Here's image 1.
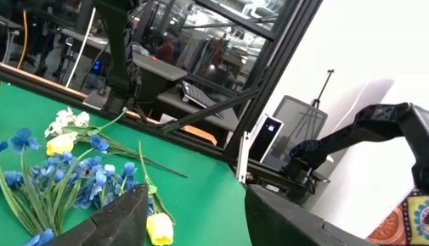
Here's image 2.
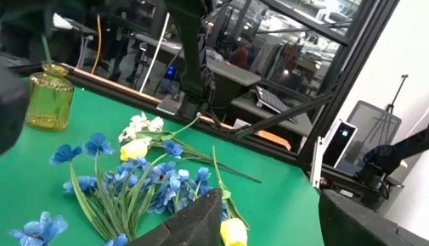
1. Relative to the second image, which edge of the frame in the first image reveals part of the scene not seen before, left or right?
right
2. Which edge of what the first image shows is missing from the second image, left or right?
right
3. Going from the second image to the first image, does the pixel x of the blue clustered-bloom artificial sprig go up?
no
